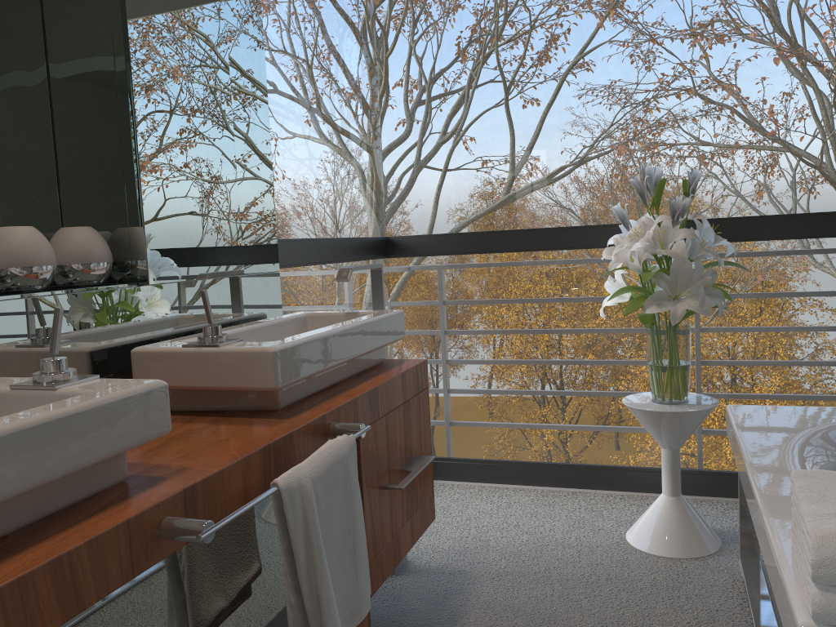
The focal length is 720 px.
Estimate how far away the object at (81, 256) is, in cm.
159.9
